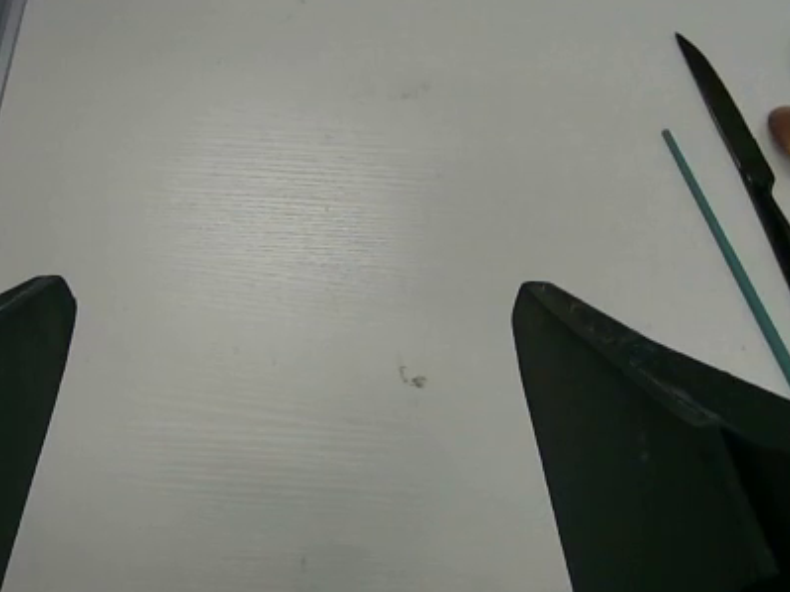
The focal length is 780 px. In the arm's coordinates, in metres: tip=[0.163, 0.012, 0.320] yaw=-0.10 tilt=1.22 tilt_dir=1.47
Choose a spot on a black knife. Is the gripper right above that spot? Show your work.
Black knife: at (755, 193)
Going straight down, the gripper lands at: (313, 418)
Gap right in the picture ~ 0.277 m
Gap up in the picture ~ 0.138 m
Picture right, in the arm's axes = (cos(yaw), sin(yaw)) = (cos(-0.10), sin(-0.10)) = (0.995, -0.100)
Picture up, in the arm's axes = (-sin(yaw), cos(yaw)) = (0.100, 0.995)
Move = gap right * picture right + gap up * picture up = 0.277 * (0.995, -0.100) + 0.138 * (0.100, 0.995) = (0.289, 0.110) m
New position = tip + move = (0.163, 0.012) + (0.289, 0.110) = (0.452, 0.122) m
Length of the move = sqrt(0.289**2 + 0.110**2) = 0.309 m
Lined up (within 0.02 m)? 0.309 >= 0.02, so no
